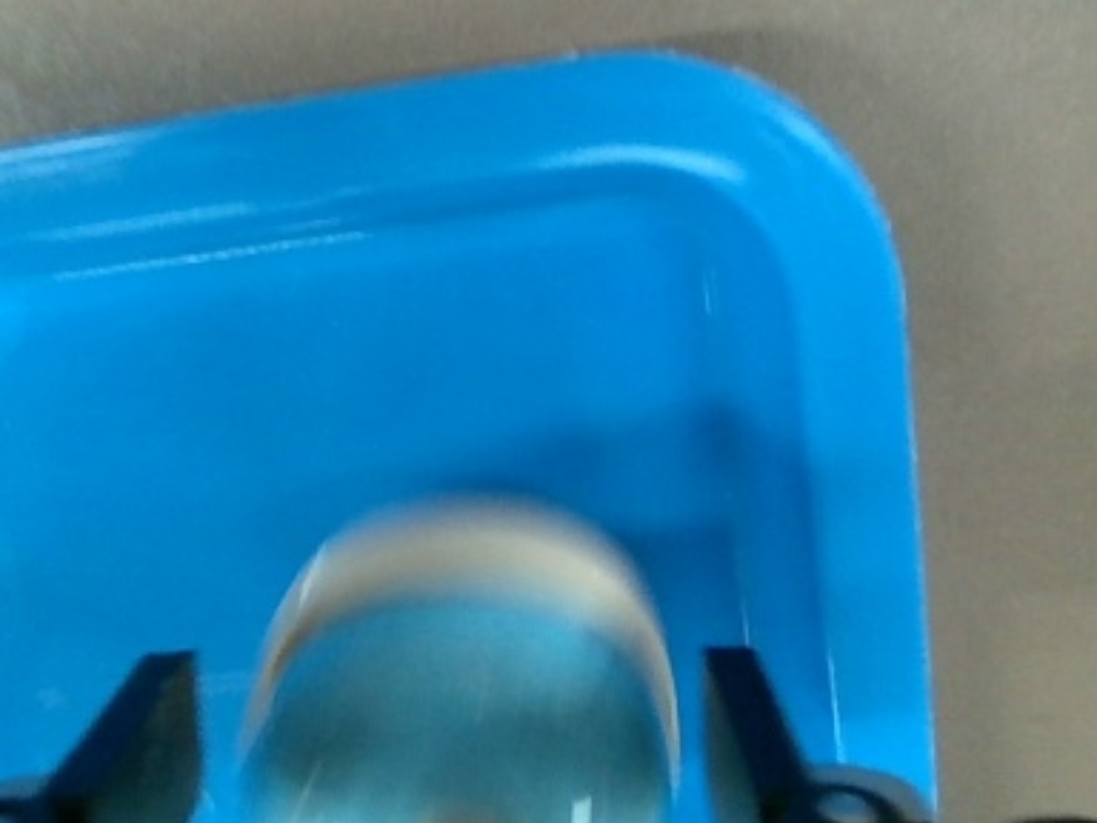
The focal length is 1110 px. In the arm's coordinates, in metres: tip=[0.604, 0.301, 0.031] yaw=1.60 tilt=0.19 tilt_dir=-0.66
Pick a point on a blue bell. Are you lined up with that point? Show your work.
Blue bell: at (461, 695)
Where the gripper would land: (447, 689)
Offset right in the image ≈ 0.005 m
Offset up in the image ≈ 0.012 m
Image right, in the arm's axes = (cos(yaw), sin(yaw)) = (cos(1.60), sin(1.60)) = (-0.029, 1.000)
Image up, in the arm's axes = (-sin(yaw), cos(yaw)) = (-1.000, -0.029)
Move = offset right × image right + offset up × image up = 0.005 × (-0.029, 1.000) + 0.012 × (-1.000, -0.029) = (-0.012, 0.005) m
Goal = tip + move = (0.604, 0.301) + (-0.012, 0.005) = (0.592, 0.306) m
Length of the move = √((-0.012)² + 0.005²) = 0.013 m
Lined up (within 0.02 m)? 0.013 < 0.02, so yes
